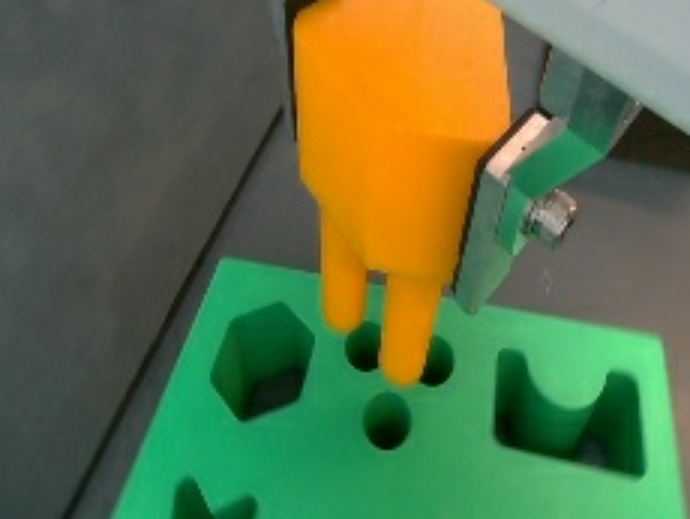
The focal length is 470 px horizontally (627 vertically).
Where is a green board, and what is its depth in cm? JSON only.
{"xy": [526, 496], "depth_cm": 19.0}
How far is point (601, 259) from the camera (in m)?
0.305
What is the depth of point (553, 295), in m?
0.295
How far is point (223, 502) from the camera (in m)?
0.201
